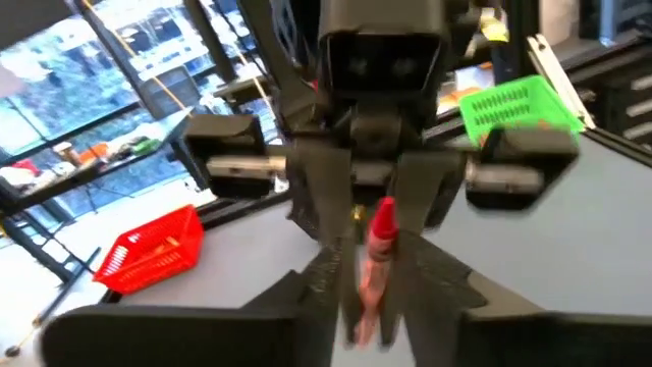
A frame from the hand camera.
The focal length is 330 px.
d(point (568, 28), point (75, 83)) (m):
4.1
point (569, 289) / point (571, 33) distance (m):
3.1
point (178, 104) distance from lens (m):
2.9
sensor-to-point (569, 289) distance (m):
0.3
point (578, 20) ↔ point (178, 104) distance (m):
3.3
lens-to-point (568, 28) distance (m):
2.5
